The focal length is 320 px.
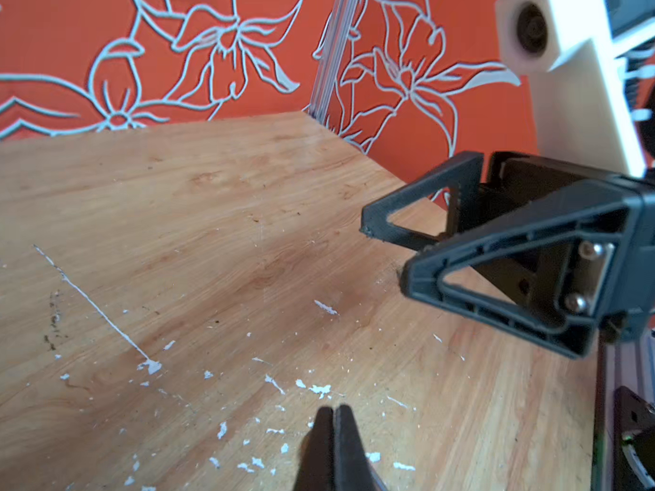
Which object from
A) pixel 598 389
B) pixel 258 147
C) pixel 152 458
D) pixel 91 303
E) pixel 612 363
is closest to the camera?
pixel 152 458

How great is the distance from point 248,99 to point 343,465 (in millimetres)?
707

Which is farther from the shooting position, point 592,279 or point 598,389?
point 598,389

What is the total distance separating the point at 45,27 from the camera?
1.288 feet

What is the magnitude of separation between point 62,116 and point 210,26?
0.260 m

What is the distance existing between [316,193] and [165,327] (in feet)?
1.021

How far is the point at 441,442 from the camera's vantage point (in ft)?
0.962

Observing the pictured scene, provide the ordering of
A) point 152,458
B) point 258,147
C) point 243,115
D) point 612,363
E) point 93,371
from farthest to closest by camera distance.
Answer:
point 243,115 > point 258,147 > point 612,363 > point 93,371 > point 152,458

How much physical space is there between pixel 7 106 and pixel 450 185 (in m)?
0.544

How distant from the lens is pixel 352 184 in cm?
59.0

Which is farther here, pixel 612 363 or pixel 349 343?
pixel 612 363

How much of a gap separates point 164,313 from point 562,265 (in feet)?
1.011

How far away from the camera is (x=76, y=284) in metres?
0.298

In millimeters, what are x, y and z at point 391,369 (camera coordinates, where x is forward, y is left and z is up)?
(334, -67, -120)

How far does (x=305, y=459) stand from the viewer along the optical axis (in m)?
0.073

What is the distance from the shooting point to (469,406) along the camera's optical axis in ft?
1.079

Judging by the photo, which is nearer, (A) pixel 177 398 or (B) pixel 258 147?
(A) pixel 177 398

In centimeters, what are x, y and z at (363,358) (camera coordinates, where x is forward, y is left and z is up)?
(33.2, -3.7, -10.9)

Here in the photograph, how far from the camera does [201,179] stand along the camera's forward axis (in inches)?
18.31

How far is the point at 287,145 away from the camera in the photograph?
2.036 ft

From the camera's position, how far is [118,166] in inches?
16.93

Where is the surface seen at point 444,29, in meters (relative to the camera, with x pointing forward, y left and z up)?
(0.599, -0.224, 0.386)

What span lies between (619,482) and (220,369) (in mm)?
401
